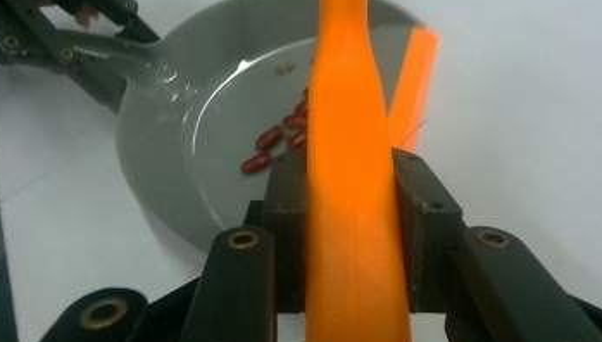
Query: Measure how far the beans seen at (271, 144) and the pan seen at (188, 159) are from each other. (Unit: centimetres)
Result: 5
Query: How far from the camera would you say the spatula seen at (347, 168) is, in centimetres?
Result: 9
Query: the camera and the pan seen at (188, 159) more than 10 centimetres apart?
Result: Yes.
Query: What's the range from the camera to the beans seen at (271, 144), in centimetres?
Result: 21
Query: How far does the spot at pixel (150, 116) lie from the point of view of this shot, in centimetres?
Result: 21
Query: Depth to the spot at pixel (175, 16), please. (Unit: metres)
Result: 0.29
